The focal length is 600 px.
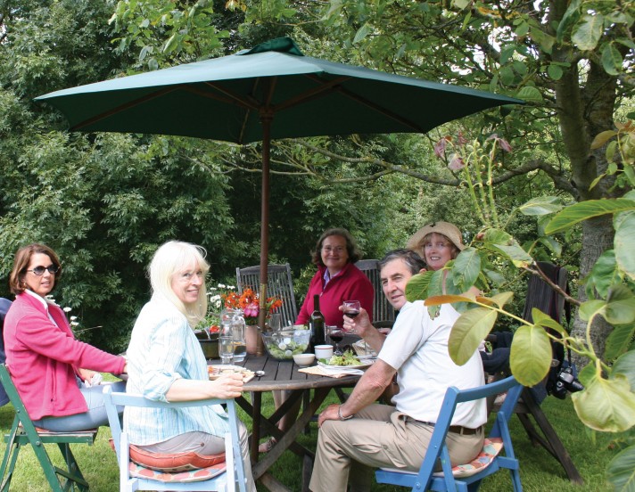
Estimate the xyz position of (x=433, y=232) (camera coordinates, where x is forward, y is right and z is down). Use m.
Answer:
(3.97, 0.77, -0.09)

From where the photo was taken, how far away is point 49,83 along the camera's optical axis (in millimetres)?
9148

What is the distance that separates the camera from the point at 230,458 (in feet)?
7.03

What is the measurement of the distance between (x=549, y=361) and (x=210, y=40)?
4.04 m

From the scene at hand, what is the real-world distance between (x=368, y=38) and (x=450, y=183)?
4.08ft

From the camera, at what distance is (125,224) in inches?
339

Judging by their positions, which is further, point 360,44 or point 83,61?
point 83,61

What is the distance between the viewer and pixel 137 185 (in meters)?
8.88

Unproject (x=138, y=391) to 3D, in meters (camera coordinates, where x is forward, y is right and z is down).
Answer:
(2.19, -0.65, 0.53)

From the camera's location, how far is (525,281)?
28.9 ft

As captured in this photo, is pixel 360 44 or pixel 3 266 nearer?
pixel 360 44

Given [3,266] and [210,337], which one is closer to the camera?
[210,337]

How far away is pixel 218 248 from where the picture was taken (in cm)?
922

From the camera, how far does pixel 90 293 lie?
27.7 ft

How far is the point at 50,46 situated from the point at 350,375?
28.8 ft

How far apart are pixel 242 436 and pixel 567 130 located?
2936 millimetres

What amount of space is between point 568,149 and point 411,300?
341cm

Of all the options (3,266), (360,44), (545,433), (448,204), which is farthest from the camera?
(448,204)

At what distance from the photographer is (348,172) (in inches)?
375

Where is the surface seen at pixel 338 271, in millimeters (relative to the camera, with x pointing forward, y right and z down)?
(4391, 154, 186)

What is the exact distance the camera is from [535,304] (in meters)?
3.55

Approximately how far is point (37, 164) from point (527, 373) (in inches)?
342

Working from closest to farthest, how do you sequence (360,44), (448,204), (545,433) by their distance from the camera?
(545,433) < (360,44) < (448,204)
